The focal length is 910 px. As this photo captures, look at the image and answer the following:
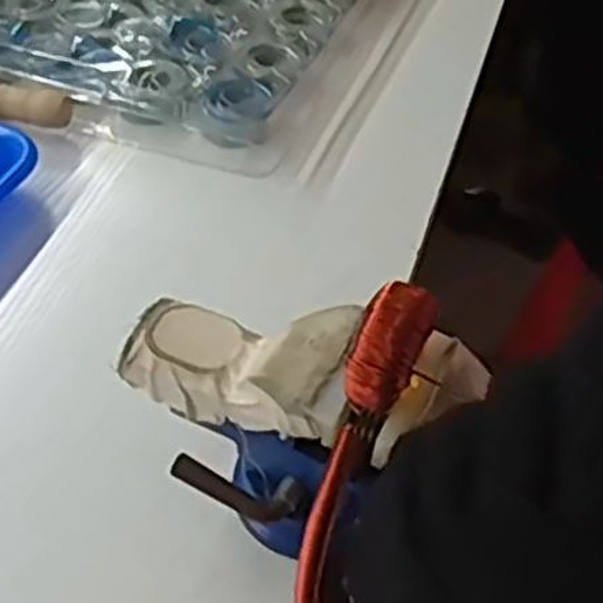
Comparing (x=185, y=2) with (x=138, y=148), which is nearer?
(x=138, y=148)

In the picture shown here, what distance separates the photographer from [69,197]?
20.54 inches

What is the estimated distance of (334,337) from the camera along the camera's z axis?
0.319 metres

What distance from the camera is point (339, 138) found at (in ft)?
1.932

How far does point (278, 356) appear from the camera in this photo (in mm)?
321

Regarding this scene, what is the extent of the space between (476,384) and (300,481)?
0.258 feet

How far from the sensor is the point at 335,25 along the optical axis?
1.985 feet

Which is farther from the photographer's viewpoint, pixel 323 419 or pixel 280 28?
pixel 280 28

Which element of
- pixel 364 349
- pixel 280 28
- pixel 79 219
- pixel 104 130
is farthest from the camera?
pixel 280 28

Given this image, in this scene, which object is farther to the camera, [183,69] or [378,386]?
[183,69]

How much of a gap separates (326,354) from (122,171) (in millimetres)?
244

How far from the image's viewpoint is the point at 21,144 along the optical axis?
1.631ft

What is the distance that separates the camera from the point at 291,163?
0.543m

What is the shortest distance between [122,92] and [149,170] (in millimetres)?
58

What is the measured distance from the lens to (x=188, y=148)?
1.711 feet

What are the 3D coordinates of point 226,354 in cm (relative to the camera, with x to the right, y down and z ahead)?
(-2.8, 2.0, 33.9)

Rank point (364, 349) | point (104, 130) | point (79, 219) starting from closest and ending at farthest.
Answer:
point (364, 349) < point (79, 219) < point (104, 130)

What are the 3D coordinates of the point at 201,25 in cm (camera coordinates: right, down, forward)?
(-6.5, -17.9, 58.1)

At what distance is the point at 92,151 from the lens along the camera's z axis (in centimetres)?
55.4

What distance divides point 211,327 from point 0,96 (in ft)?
0.864

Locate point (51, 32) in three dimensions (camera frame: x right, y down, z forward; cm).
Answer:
(-16.3, -17.6, 58.0)

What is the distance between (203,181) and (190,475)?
0.232 metres
